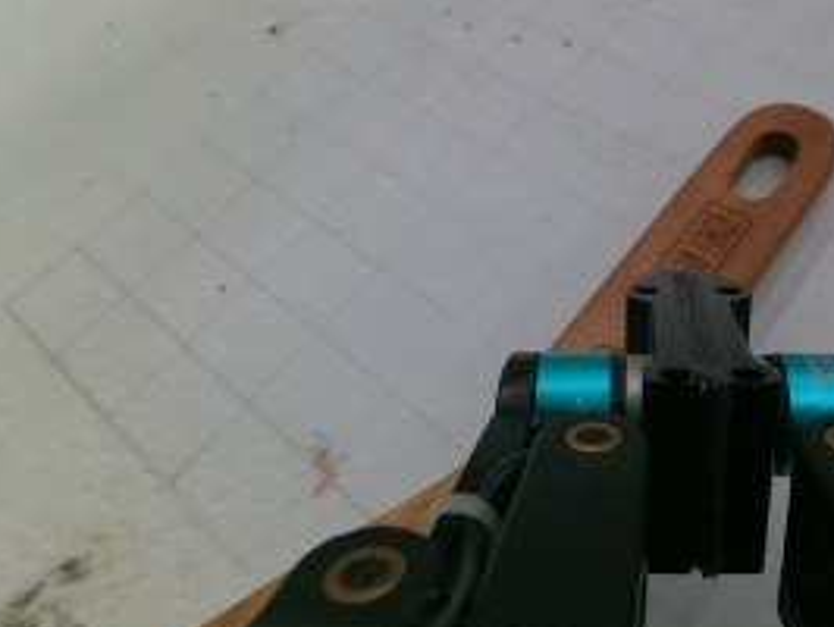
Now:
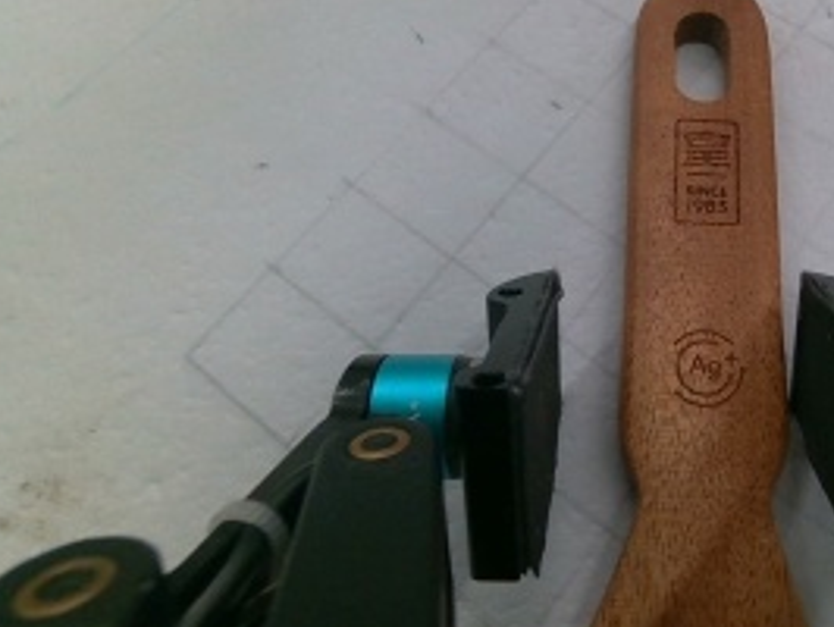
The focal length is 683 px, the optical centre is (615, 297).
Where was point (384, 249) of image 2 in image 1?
[152, 230]
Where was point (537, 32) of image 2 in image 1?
[294, 85]
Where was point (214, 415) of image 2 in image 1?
[13, 341]
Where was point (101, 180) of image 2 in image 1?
out of view
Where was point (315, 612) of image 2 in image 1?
on the gripper
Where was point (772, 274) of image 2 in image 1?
moved
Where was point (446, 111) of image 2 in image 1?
[219, 140]
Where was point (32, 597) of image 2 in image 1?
on the gripper
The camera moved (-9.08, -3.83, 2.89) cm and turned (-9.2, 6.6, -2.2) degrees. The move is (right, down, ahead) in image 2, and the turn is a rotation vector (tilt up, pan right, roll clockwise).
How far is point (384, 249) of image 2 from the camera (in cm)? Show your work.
In image 1: (152, 230)
Lens distortion: small
Without the rotation = (152, 230) rotated by (9.2, -6.6, 2.2) degrees = (14, 83)
Disparity in x = 14 - 384 = -370 px
Pixels from centre = 14 - 615 = -601 px
Depth = (focal length × move right - pixels from centre × move ahead) / disparity = (683 × (-9.08) - (-601) × 2.89) / (-370) = (-6201.64 - (-1736.89)) / (-370) = -4464.75 / (-370) = 12.1 cm
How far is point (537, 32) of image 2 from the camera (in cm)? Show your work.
In image 1: (294, 85)
Lens distortion: small
Without the rotation = (294, 85) rotated by (9.2, -6.6, 2.2) degrees = (176, -78)
Disparity in x = 176 - 537 = -361 px
Pixels from centre = 176 - 615 = -439 px
Depth = (focal length × move right - pixels from centre × move ahead) / disparity = (683 × (-9.08) - (-439) × 2.89) / (-361) = (-6201.64 - (-1268.71)) / (-361) = -4932.93 / (-361) = 13.7 cm
